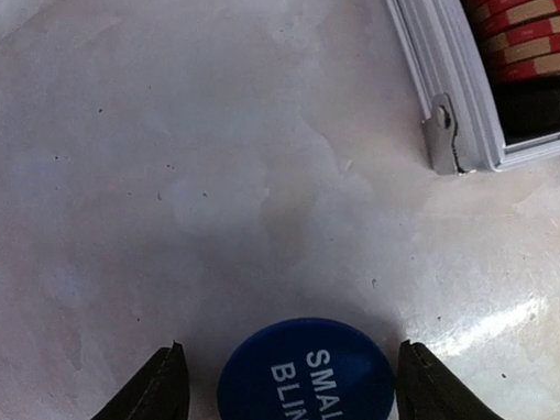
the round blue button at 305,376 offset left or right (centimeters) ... 0.3 right
